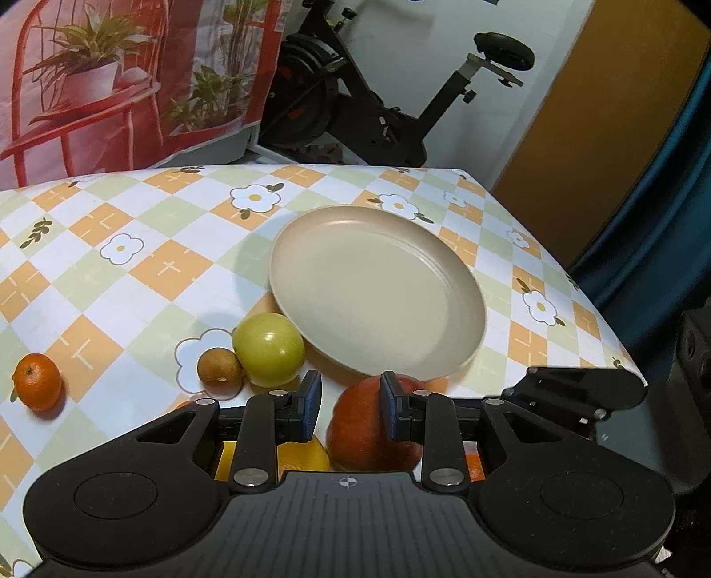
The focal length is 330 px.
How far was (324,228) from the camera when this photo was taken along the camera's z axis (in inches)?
12.31

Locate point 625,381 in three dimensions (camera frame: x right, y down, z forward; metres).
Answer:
(0.171, 0.049, 0.147)

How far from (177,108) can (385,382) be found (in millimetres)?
967

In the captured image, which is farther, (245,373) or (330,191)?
(330,191)

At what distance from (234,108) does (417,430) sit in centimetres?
116.7

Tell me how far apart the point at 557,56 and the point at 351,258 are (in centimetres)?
129.6

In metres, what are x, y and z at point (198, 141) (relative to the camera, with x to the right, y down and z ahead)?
(-0.481, -0.511, 0.899)

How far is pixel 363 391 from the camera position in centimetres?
15.8

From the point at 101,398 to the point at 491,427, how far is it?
8.69 inches

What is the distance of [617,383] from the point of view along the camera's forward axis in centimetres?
15.1

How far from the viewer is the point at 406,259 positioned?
1.082ft

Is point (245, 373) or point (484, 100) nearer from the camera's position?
point (245, 373)

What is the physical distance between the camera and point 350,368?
8.34 inches

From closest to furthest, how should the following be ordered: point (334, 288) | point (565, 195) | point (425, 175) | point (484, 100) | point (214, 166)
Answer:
1. point (334, 288)
2. point (214, 166)
3. point (425, 175)
4. point (565, 195)
5. point (484, 100)

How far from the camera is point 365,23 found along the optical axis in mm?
1041

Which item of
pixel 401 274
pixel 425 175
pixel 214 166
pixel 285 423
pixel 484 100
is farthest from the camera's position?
pixel 484 100

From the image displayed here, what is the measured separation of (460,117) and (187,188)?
1.226 m

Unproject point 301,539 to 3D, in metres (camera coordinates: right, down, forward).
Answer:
(-0.008, 0.040, 0.045)

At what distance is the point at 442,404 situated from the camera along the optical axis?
9.6cm

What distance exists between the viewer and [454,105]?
1.138 metres

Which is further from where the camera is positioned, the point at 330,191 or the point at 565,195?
the point at 565,195

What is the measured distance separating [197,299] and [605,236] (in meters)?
0.927

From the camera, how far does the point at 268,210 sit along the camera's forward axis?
33.2cm
